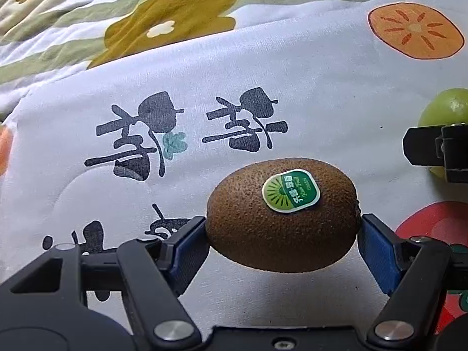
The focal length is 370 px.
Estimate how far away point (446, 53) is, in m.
0.278
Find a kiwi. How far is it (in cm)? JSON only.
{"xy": [253, 235], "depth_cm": 13.0}
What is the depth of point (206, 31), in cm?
57.6
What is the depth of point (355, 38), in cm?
28.9
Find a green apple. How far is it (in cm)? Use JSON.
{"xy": [453, 106], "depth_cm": 18.5}
